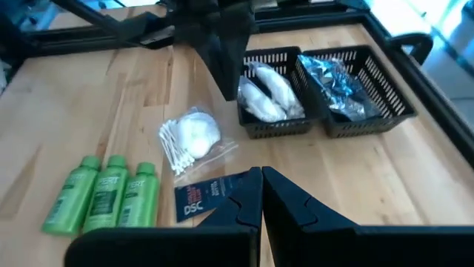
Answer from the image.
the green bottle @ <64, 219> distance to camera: 27.2 cm.
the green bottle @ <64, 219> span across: 3.6 cm.
